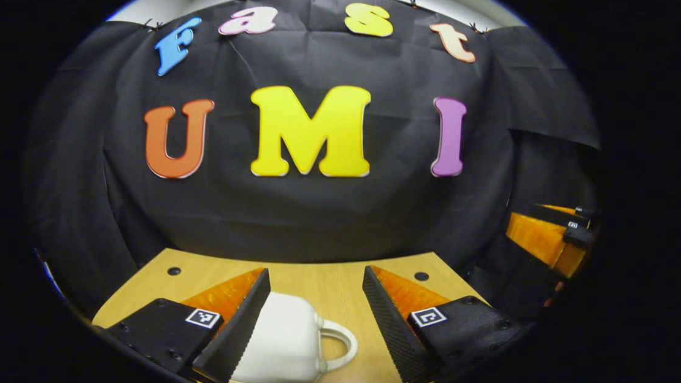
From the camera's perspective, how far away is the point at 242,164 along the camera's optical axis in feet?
1.702

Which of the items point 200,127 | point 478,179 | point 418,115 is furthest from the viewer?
point 478,179

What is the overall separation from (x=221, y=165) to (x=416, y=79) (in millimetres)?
714

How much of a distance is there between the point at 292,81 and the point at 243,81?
0.157 meters

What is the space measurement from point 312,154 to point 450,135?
0.485m

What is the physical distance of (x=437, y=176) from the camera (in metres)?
0.622

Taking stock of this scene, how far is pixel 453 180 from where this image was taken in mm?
637

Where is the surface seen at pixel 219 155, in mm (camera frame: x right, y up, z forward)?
(-361, 123, 500)

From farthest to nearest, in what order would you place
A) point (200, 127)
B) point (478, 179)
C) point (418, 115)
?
point (478, 179), point (418, 115), point (200, 127)

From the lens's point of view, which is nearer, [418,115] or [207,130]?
[207,130]

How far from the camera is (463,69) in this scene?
0.544 metres

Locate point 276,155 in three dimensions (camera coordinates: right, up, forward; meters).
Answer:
(-0.181, 0.116, 0.529)

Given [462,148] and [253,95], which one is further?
[462,148]

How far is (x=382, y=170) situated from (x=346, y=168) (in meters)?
0.113

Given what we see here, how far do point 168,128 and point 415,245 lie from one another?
100.9 cm

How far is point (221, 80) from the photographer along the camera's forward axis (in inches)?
17.52

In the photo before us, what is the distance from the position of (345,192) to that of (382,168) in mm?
141

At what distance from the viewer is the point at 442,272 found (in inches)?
22.97

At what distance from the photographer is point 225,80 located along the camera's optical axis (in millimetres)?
448

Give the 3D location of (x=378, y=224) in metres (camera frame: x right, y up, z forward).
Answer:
(0.127, -0.124, 0.628)

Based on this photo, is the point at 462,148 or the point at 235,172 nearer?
the point at 235,172

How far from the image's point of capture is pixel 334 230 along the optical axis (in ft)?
1.998

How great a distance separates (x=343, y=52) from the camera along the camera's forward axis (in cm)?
48.3
